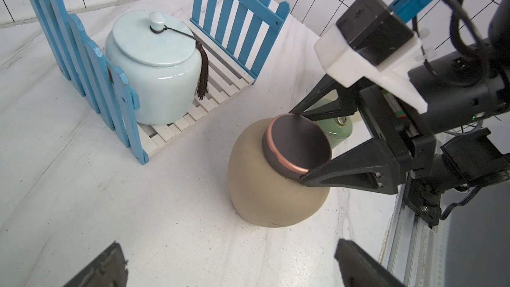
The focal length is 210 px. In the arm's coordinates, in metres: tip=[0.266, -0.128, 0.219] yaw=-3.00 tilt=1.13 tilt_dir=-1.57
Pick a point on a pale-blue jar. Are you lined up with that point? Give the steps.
Pale-blue jar: pixel (155, 82)
Where the gripper would land, going straight down: (176, 280)
Offset right in the picture ≈ -0.062 m
Offset up in the picture ≈ 0.175 m
Picture right, in the arm's axes = (cos(yaw), sin(yaw)) = (cos(-3.00), sin(-3.00)) = (-0.990, -0.141)
Picture up, in the arm's axes = (-sin(yaw), cos(yaw)) = (0.141, -0.990)
Move = offset right × picture right + offset up × picture up = -0.062 × (-0.990, -0.141) + 0.175 × (0.141, -0.990) = (0.086, -0.165) m
Goal = tip + move = (0.266, -0.128) + (0.086, -0.165) = (0.352, -0.293) m
Distance to move = √(0.086² + (-0.165)²) = 0.186 m
Lined up (within 0.02 m)? 0.186 ≥ 0.02, so no
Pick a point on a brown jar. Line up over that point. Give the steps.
Brown jar: pixel (274, 195)
Where the gripper would land, going straight down: (176, 280)
Offset right in the picture ≈ 0.074 m
Offset up in the picture ≈ 0.061 m
Picture right, in the arm's axes = (cos(yaw), sin(yaw)) = (cos(-3.00), sin(-3.00)) = (-0.990, -0.141)
Picture up, in the arm's axes = (-sin(yaw), cos(yaw)) = (0.141, -0.990)
Move = offset right × picture right + offset up × picture up = 0.074 × (-0.990, -0.141) + 0.061 × (0.141, -0.990) = (-0.065, -0.071) m
Goal = tip + move = (0.266, -0.128) + (-0.065, -0.071) = (0.201, -0.199) m
Distance to move = √((-0.065)² + (-0.071)²) = 0.096 m
Already lined up (within 0.02 m)? 0.096 ≥ 0.02, so no
